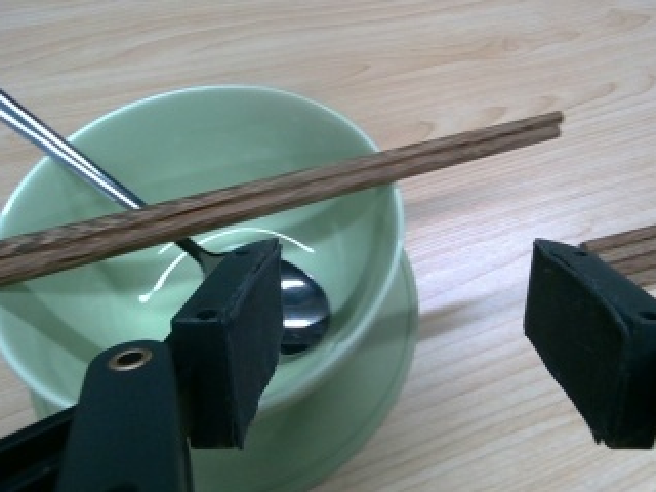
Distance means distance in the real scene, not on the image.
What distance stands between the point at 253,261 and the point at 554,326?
6.2cm

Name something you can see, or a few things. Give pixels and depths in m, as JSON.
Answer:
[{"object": "green bowl", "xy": [195, 154], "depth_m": 0.182}, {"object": "metal spoon", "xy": [302, 308], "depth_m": 0.170}]

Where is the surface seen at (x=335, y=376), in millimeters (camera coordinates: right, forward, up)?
(3, 177, -52)

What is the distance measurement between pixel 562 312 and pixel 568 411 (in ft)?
0.376

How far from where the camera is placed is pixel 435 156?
0.143m

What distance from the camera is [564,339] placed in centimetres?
8.2

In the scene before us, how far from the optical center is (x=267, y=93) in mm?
169

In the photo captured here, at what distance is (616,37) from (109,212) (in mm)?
349

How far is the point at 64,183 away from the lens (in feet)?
0.509

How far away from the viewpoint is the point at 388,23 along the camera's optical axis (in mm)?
315

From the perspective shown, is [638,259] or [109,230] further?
[638,259]

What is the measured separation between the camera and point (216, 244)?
7.68 inches

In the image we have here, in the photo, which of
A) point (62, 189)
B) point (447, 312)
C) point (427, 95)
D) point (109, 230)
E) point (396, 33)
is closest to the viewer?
point (109, 230)

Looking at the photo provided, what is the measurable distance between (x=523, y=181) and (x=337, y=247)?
0.120 m

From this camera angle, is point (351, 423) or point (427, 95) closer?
point (351, 423)

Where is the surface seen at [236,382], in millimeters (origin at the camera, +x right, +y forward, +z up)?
(-14, 73, -22)

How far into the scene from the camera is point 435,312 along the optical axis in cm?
19.5

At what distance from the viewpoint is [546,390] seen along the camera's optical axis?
0.175 metres
